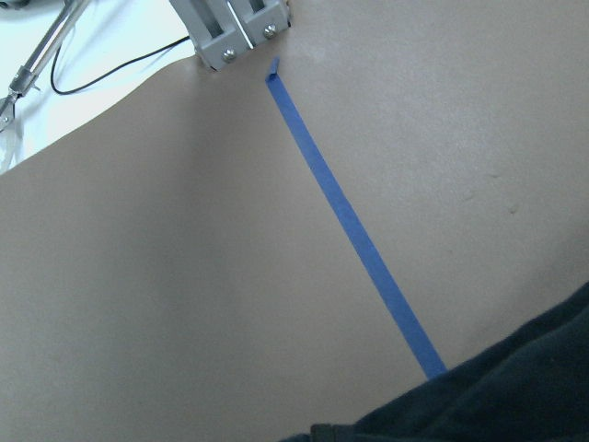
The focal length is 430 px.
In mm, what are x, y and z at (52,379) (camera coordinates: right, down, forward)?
(-147, 97, 257)

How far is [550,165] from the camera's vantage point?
21.8 centimetres

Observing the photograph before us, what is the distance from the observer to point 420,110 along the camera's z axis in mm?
251

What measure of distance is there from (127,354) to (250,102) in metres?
0.18

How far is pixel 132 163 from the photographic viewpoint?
0.30 meters

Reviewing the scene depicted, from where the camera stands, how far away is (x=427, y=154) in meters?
0.24

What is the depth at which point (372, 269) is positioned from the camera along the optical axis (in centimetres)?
22.5

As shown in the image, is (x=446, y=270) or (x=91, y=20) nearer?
(x=446, y=270)

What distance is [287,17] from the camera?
0.965 feet

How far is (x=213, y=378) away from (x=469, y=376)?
0.13 meters

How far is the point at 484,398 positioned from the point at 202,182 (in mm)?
198

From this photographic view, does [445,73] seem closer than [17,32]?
Yes

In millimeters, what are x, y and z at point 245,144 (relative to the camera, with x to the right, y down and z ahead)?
(-33, -49, 278)

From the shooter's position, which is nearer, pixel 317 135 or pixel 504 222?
pixel 504 222

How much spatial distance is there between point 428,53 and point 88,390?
0.29 meters

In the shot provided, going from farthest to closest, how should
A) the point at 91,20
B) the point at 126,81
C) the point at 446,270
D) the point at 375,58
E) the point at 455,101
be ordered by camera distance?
the point at 91,20 > the point at 126,81 > the point at 375,58 > the point at 455,101 > the point at 446,270

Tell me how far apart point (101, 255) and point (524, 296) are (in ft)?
0.81

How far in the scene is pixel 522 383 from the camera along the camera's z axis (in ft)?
0.57

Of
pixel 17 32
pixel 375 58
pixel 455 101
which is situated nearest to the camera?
pixel 455 101

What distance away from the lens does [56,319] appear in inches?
10.71

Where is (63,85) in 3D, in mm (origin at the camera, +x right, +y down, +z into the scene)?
(-285, -165, 522)

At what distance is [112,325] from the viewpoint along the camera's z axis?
0.26m
